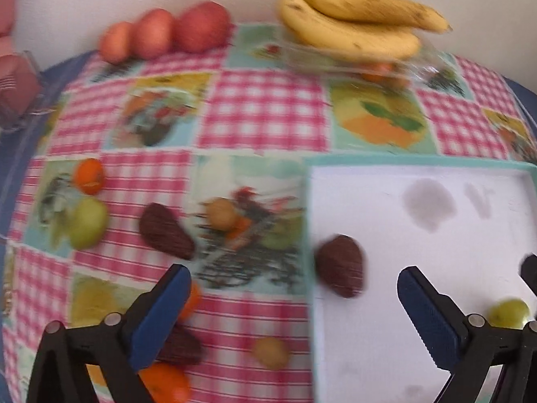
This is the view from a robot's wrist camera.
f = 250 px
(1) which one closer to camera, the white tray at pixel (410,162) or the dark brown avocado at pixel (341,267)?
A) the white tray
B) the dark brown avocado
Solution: B
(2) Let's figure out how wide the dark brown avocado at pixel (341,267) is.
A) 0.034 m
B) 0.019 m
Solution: A
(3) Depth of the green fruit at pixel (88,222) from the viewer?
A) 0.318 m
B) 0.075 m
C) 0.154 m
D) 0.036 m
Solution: C
